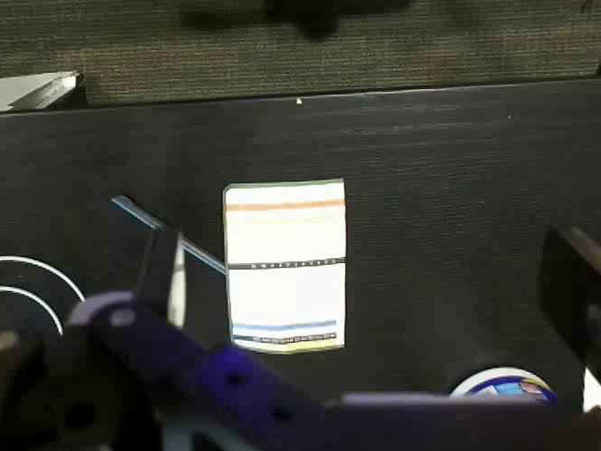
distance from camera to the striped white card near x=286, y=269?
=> approx. 57.3cm
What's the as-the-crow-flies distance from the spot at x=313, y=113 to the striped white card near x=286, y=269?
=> approx. 13.5cm
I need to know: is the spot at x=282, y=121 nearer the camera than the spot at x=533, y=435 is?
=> nope
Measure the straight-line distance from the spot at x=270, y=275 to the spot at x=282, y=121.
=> approx. 13.3cm
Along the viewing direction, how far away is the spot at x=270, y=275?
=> approx. 57.3cm
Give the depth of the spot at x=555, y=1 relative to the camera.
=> approx. 140.9cm
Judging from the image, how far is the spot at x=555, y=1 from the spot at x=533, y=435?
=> approx. 148.7cm
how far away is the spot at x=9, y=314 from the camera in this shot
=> approx. 55.9cm
